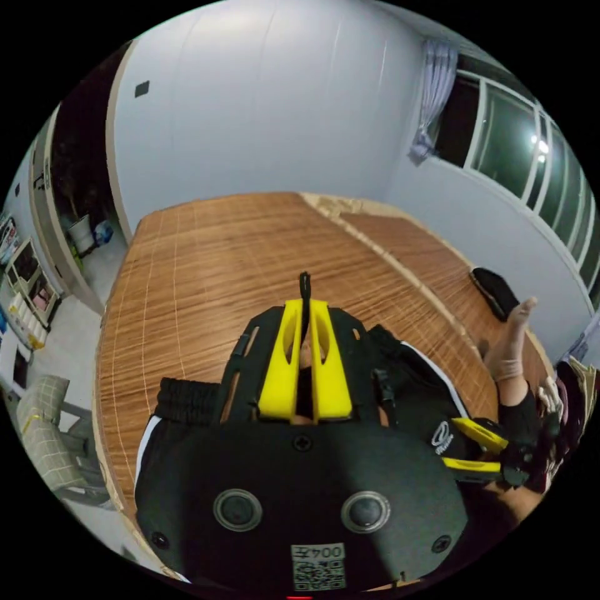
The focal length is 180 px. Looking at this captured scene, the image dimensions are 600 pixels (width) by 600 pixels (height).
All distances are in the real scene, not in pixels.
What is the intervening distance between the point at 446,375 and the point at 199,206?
113.3 centimetres

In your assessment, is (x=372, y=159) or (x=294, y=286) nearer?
(x=294, y=286)

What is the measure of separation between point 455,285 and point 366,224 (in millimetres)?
543

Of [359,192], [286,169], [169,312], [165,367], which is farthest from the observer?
[359,192]

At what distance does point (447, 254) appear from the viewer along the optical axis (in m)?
0.875

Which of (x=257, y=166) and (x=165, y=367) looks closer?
(x=165, y=367)

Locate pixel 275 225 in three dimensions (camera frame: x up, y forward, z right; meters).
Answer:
(0.312, 0.650, -0.107)

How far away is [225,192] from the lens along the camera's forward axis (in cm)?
133.2

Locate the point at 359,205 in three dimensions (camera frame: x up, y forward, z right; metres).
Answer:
(0.693, 1.085, 0.395)

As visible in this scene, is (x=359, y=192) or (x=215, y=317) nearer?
(x=215, y=317)

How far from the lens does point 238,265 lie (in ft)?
1.505

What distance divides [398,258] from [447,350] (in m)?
0.419

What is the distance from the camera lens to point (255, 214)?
70.3 cm

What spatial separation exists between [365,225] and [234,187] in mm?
1270

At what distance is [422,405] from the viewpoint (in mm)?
253

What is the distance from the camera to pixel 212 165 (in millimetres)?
1101

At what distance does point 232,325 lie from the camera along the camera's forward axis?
33.2cm

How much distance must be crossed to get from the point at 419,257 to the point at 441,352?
53.0 centimetres

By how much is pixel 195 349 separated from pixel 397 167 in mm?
2906

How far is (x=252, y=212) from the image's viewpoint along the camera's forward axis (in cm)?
70.4

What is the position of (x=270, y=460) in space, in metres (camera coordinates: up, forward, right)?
(-0.047, 0.041, -0.010)

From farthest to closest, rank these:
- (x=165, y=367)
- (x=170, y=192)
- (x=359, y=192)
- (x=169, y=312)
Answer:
(x=359, y=192) > (x=170, y=192) > (x=169, y=312) > (x=165, y=367)

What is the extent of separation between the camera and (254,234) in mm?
582
